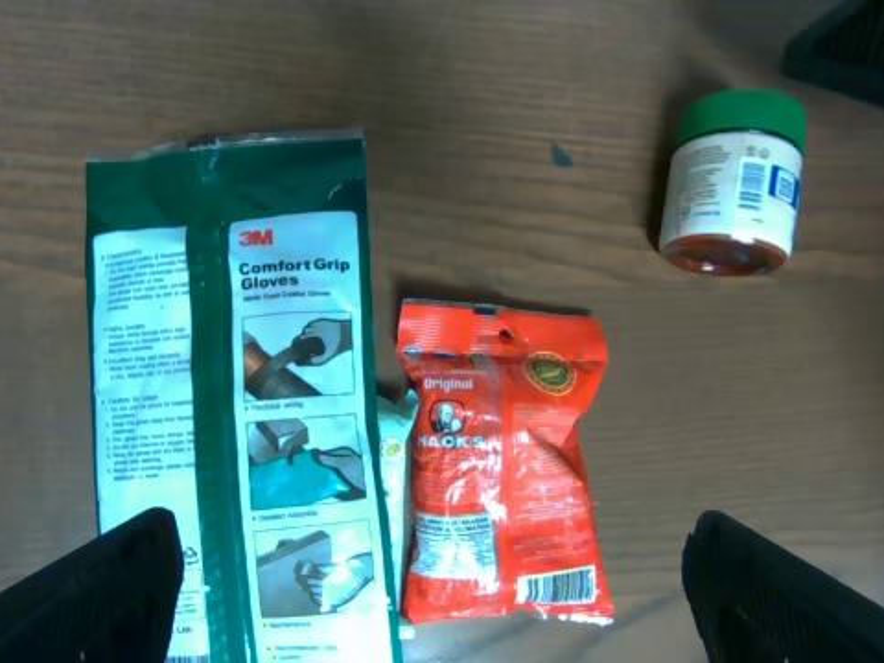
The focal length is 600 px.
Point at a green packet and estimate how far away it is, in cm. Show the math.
Position in the image: (227, 220)
Endpoints: (94, 415), (373, 394)
Span in pixels = √((373 - 94)² + (415 - 394)²) = 280 px
Actual span ≈ 13.1 cm
Distance = focal length × actual span / span in pixels = 600 × 13.1 / 280 = 28.1 cm
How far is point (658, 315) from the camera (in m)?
0.35
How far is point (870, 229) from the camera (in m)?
0.39
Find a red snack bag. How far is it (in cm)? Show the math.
Position in the image: (505, 367)
Endpoints: (501, 308), (508, 612)
Span in pixels = √((508 - 501)² + (612 - 308)²) = 304 px
Actual span ≈ 15.3 cm
Distance = focal length × actual span / span in pixels = 600 × 15.3 / 304 = 30.2 cm
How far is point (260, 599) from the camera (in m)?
0.26
